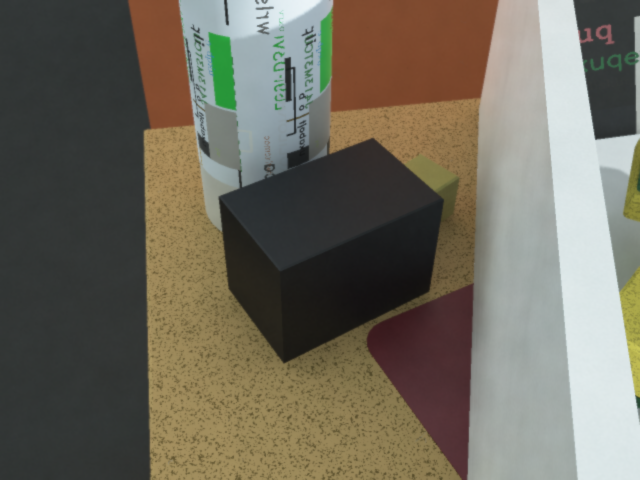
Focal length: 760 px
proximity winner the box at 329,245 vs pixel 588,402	Pixel 588,402
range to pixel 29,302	124.9 centimetres
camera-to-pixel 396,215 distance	35.7 centimetres
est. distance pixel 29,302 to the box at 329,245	103.4 centimetres
